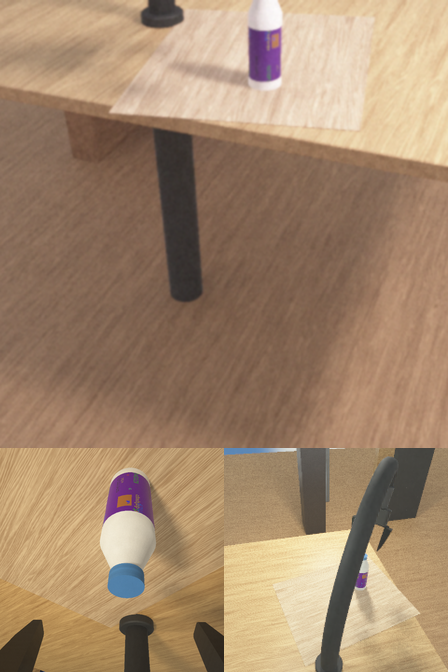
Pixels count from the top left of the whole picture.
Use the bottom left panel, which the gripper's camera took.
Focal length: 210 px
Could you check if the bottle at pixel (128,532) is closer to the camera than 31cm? Yes
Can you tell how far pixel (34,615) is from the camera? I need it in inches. About 23in
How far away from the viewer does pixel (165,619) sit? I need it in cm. About 54cm
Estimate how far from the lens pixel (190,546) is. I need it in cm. About 36cm
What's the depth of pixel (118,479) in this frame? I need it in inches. About 10in
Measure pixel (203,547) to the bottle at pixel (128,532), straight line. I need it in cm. About 23cm
